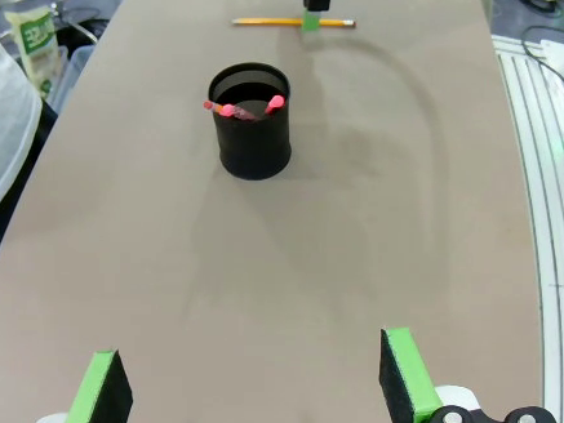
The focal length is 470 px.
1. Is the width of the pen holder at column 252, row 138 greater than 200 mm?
No.
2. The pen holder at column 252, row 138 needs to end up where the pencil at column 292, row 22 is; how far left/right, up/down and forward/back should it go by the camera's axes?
62 mm to the right, 212 mm up, 192 mm forward.
